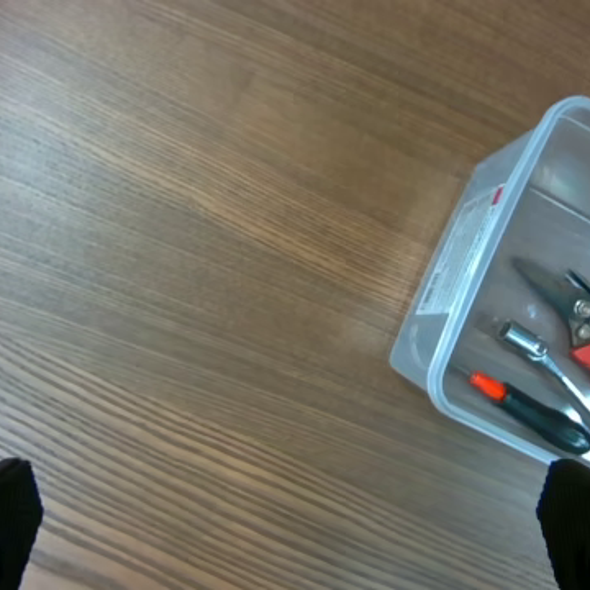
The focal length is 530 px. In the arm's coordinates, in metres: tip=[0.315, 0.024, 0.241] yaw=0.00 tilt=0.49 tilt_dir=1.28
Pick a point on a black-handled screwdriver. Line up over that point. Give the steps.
Black-handled screwdriver: pixel (546, 420)
Where the gripper would land: (231, 353)
Offset right in the image ~ 0.214 m
Offset up in the image ~ -0.045 m
Image right, in the arm's axes = (cos(yaw), sin(yaw)) = (cos(0.00), sin(0.00)) = (1.000, 0.000)
Image up, in the arm's axes = (-sin(yaw), cos(yaw)) = (0.000, 1.000)
Move = offset right * image right + offset up * image up = 0.214 * (1.000, 0.000) + (-0.045) * (0.000, 1.000) = (0.214, -0.045) m
New position = tip + move = (0.315, 0.024) + (0.214, -0.045) = (0.529, -0.021) m
Distance to move = sqrt(0.214**2 + (-0.045)**2) = 0.219 m
Lined up already (within 0.02 m)? 0.219 >= 0.02, so no
